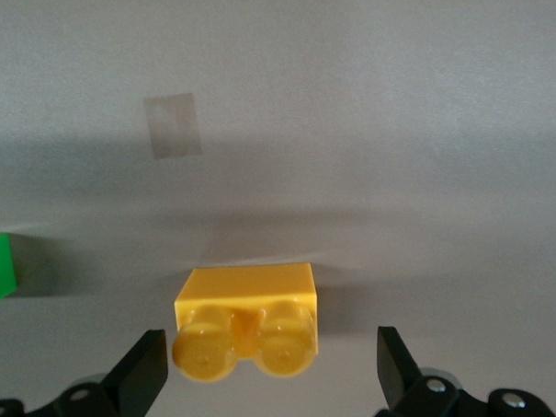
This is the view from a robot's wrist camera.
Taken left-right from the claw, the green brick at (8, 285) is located 13 centimeters to the left.
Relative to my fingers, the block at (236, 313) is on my left.
